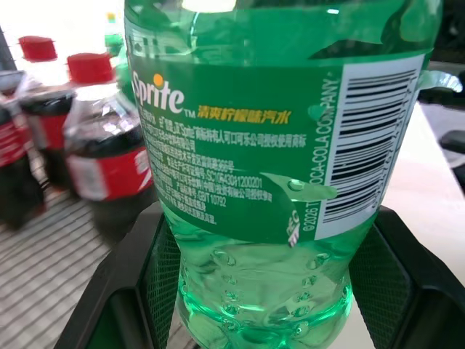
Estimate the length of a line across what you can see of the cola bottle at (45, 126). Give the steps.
Physical span ≈ 13.1 cm
Endpoints: (45, 38), (46, 175)
Apparent span = √((46 - 45)² + (175 - 38)²) = 137 px
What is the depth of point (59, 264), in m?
0.233
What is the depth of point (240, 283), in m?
0.067
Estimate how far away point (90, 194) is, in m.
0.202
